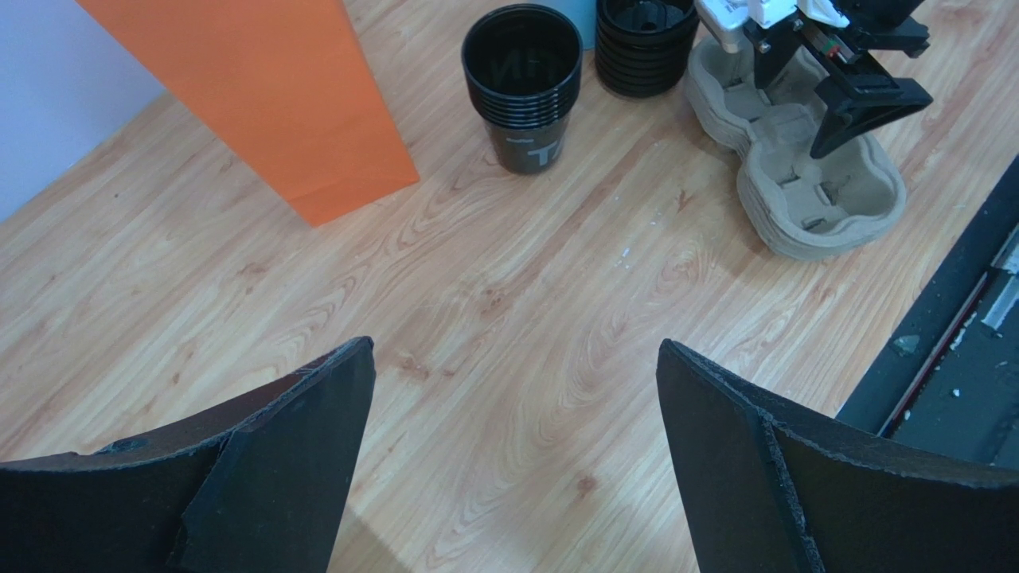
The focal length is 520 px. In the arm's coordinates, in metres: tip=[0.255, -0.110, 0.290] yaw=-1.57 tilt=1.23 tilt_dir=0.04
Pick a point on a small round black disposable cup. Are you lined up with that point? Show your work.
Small round black disposable cup: at (521, 54)
Spot straight below the gripper: (550, 438)
Offset right in the image ≈ -0.017 m
Offset up in the image ≈ 0.299 m
Image right, in the arm's axes = (cos(yaw), sin(yaw)) = (cos(-1.57), sin(-1.57)) = (0.001, -1.000)
Image up, in the arm's axes = (-sin(yaw), cos(yaw)) = (1.000, 0.001)
Move = offset right × image right + offset up × image up = -0.017 × (0.001, -1.000) + 0.299 × (1.000, 0.001) = (0.299, 0.017) m
Goal = tip + move = (0.255, -0.110) + (0.299, 0.017) = (0.554, -0.093) m
Length of the move = √(0.299² + 0.017²) = 0.299 m
Lined up (within 0.02 m)? 0.299 ≥ 0.02, so no
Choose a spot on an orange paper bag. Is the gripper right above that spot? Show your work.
Orange paper bag: at (259, 62)
Spot straight below the gripper: (550, 438)
Offset right in the image ≈ -0.168 m
Offset up in the image ≈ 0.205 m
Image right, in the arm's axes = (cos(yaw), sin(yaw)) = (cos(-1.57), sin(-1.57)) = (0.001, -1.000)
Image up, in the arm's axes = (-sin(yaw), cos(yaw)) = (1.000, 0.001)
Move = offset right × image right + offset up × image up = -0.168 × (0.001, -1.000) + 0.205 × (1.000, 0.001) = (0.205, 0.168) m
Goal = tip + move = (0.255, -0.110) + (0.205, 0.168) = (0.460, 0.058) m
Length of the move = √(0.205² + 0.168²) = 0.265 m
Lined up (within 0.02 m)? 0.265 ≥ 0.02, so no
